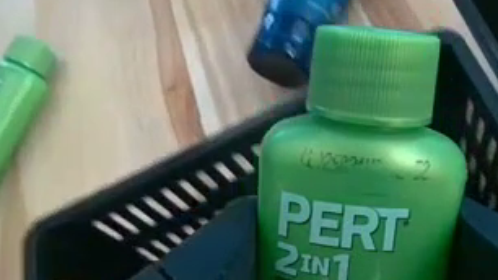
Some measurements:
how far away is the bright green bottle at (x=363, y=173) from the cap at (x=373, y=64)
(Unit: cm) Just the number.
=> 1.8
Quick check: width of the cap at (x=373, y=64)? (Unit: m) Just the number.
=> 0.015
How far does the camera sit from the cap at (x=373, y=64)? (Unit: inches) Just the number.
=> 3.4
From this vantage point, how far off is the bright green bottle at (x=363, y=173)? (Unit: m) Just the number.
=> 0.083
